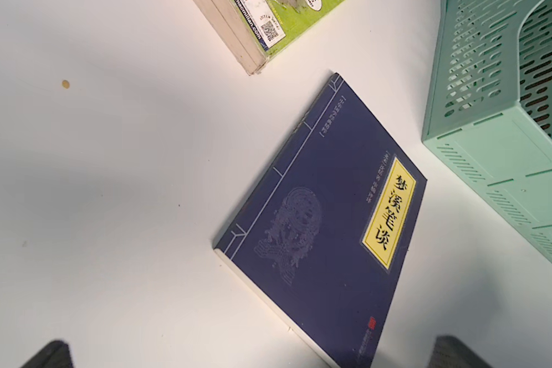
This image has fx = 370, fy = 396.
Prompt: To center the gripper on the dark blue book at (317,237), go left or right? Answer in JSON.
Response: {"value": "right"}

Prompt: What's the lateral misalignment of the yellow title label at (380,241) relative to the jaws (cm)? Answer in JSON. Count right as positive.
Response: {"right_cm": 10.1}

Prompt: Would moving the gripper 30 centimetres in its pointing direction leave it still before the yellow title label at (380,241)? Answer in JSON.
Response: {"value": false}

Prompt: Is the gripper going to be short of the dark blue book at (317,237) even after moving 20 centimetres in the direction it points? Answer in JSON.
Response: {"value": false}

